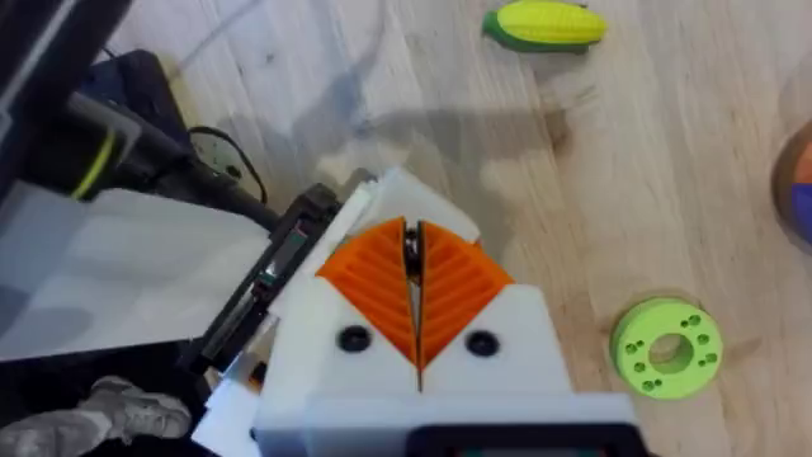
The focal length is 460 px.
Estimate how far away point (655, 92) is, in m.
0.37
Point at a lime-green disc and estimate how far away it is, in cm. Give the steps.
Location: (666, 380)
Edges: (629, 310), (704, 385)
Apparent span = √((704 - 629)² + (385 - 310)²) = 106 px
Real span ≈ 9.0 cm
Distance = focal length × real span / apparent span = 460 × 9.0 / 106 = 39.1 cm
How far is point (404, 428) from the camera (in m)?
0.10
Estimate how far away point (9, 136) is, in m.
0.09
